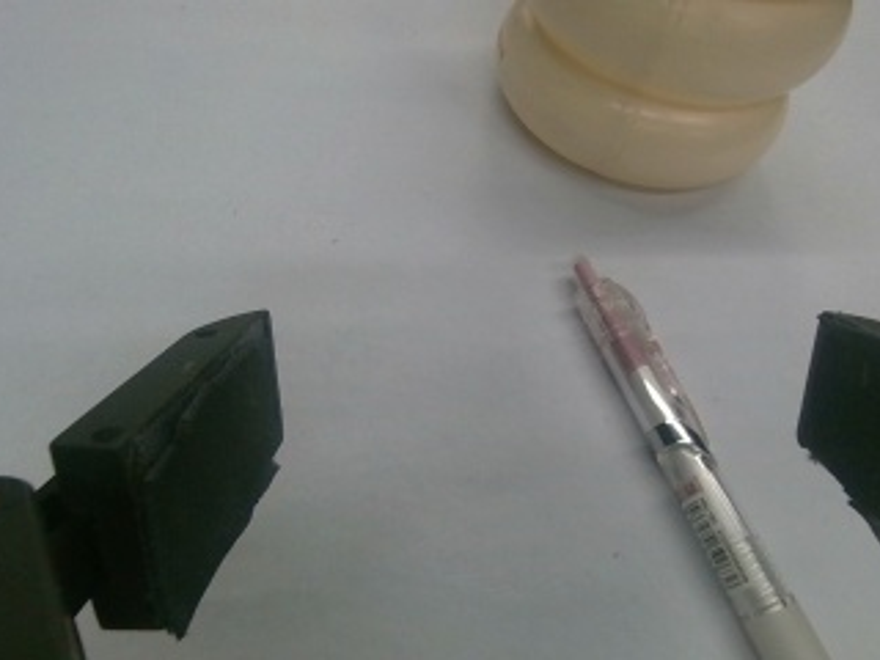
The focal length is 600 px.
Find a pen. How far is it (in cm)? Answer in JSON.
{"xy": [779, 633], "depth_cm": 11.4}
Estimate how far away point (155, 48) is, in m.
0.21
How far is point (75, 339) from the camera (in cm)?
13.8
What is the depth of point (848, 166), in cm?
23.1
